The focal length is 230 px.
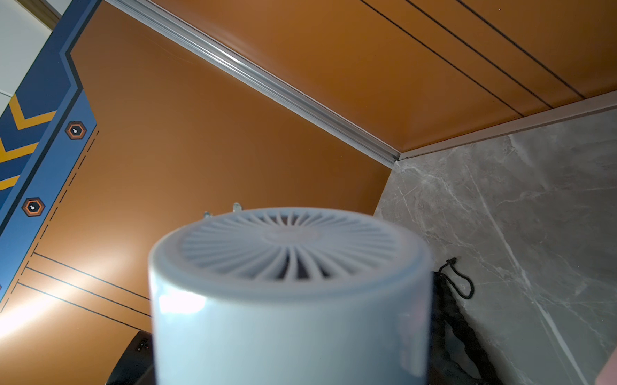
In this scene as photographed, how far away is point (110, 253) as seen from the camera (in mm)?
560

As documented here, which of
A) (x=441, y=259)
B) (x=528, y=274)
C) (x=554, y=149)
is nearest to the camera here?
(x=528, y=274)

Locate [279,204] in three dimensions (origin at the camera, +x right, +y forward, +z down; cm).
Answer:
(-8.4, 67.0, 3.1)

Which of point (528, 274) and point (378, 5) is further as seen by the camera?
point (378, 5)

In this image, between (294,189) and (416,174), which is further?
(294,189)

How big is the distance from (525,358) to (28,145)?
3.193ft

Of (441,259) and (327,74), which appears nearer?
(441,259)

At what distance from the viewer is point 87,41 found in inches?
21.76

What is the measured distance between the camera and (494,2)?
289 millimetres

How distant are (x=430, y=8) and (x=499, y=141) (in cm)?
23.3

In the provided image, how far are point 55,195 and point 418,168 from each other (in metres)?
0.884

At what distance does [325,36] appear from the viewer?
44.1cm

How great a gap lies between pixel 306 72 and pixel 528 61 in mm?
392

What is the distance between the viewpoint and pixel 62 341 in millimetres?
531

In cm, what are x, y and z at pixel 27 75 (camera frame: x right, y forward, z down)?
(-68.0, 51.7, -26.2)

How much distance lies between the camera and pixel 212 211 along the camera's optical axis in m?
0.623

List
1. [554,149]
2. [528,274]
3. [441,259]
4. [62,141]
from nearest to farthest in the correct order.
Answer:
[528,274] < [554,149] < [441,259] < [62,141]

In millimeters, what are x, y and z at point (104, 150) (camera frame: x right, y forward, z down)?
(-518, 559, -99)

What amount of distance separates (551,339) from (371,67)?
0.437 m

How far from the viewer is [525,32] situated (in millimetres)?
305

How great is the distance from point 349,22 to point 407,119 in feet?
0.855

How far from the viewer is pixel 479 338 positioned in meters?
0.312

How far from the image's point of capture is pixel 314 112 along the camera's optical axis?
0.682m
